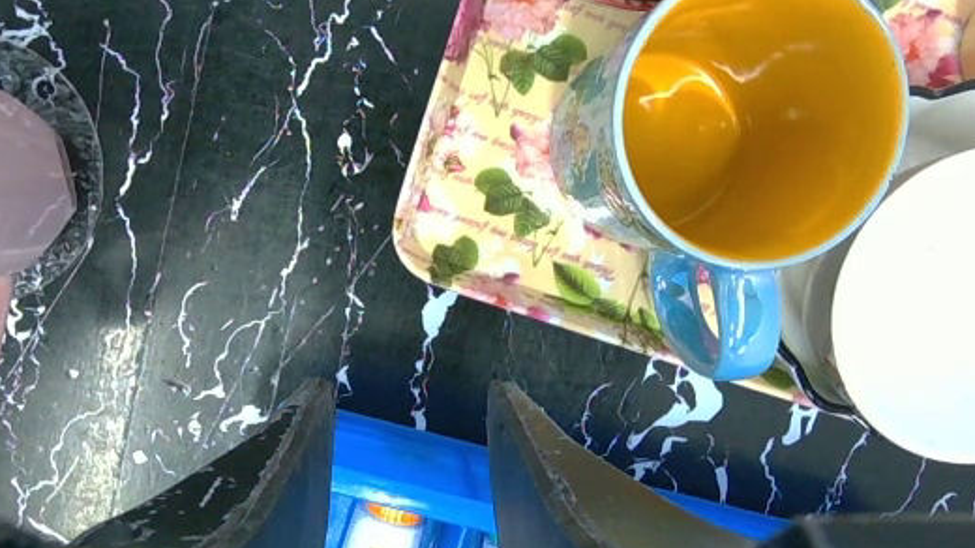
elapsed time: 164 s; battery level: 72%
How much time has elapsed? 164 s
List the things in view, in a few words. Mug, floral tray, white round item, blue object, pink item, marbled surface, gripper fingers
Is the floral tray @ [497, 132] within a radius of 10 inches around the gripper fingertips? Yes
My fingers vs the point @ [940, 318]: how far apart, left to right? Right by 7.4 inches
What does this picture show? A gripper's two dark fingers are over a black marble-patterned surface, near a blue object and a floral tray holding a blue mug with a yellow-orange inside.
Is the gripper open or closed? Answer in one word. Open
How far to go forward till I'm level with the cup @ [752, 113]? 6.4 inches
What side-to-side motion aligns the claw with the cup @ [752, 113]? Right by 5.3 inches
